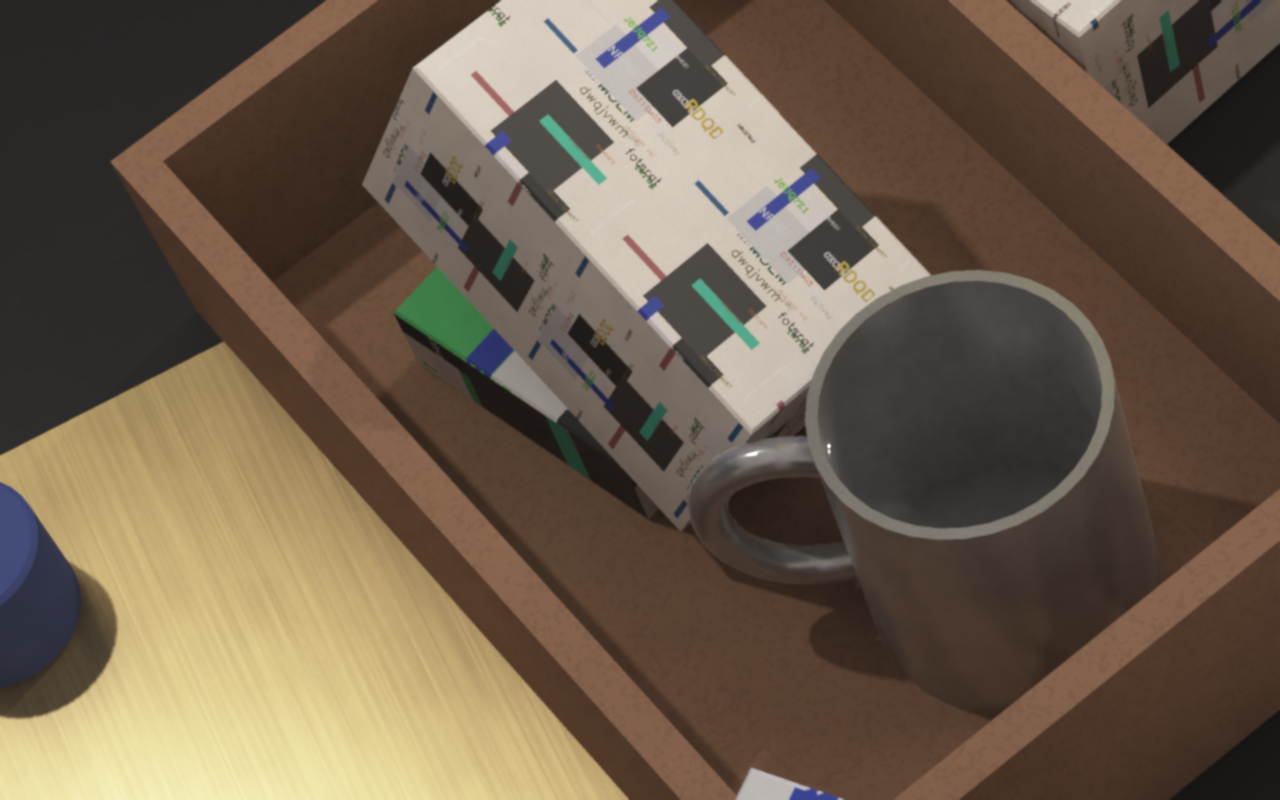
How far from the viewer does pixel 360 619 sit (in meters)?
1.160

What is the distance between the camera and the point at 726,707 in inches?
44.06

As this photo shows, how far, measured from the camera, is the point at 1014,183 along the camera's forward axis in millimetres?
1182

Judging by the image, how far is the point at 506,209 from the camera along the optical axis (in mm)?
1085

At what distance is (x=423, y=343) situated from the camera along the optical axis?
46.21 inches

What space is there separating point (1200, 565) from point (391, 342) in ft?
0.881

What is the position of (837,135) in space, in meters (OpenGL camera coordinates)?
(0.054, 0.072, -1.202)

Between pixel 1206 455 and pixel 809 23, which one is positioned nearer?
pixel 1206 455

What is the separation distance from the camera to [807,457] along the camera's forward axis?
3.474 feet

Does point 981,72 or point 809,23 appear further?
point 809,23

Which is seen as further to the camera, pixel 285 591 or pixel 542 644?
pixel 285 591

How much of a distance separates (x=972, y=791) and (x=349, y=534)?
23.0 cm

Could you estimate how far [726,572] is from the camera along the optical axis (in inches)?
44.86

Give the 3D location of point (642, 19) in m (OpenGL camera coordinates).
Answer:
(0.001, 0.095, -1.095)

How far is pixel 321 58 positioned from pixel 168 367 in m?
0.105

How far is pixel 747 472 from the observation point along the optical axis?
1062 mm

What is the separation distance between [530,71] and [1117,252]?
17.1 centimetres

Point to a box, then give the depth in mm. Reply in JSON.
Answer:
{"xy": [633, 226], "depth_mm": 1073}
